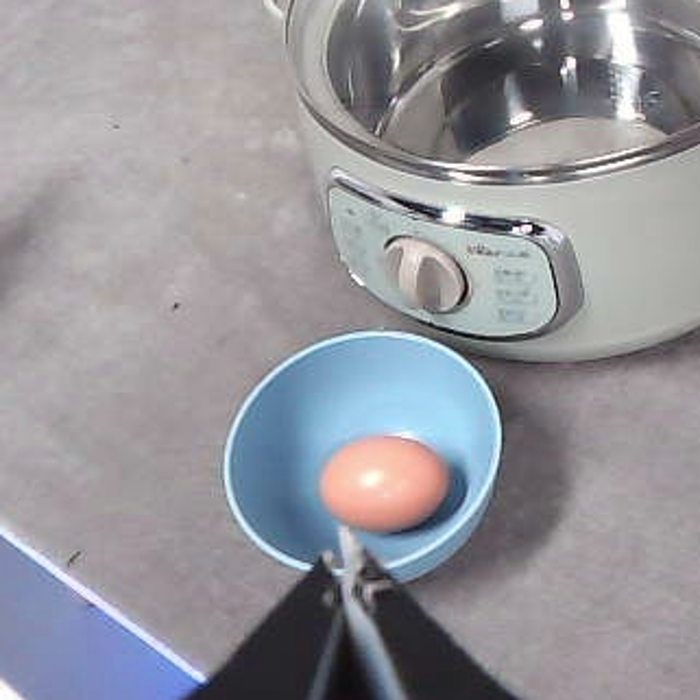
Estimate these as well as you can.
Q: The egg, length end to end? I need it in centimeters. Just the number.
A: 5.8
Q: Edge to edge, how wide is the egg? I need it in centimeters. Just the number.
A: 4.1
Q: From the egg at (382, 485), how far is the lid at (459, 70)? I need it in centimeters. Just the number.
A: 23.7
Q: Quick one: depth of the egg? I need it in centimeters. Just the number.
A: 42.2
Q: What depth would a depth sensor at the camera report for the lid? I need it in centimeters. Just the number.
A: 52.2
